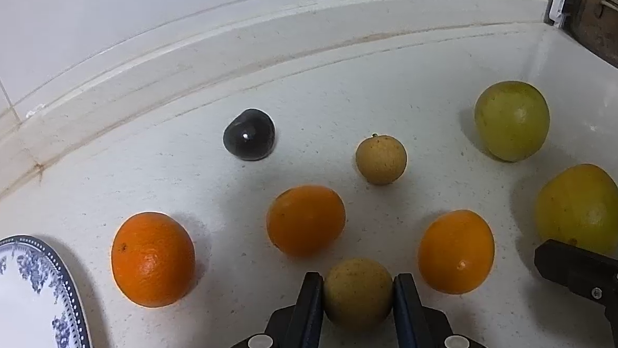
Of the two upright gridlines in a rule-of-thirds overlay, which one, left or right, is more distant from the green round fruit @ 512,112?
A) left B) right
A
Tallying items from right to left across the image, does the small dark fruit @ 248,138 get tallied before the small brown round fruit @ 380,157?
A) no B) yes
A
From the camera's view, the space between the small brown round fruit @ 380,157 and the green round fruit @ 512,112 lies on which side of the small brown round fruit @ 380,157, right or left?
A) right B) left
A
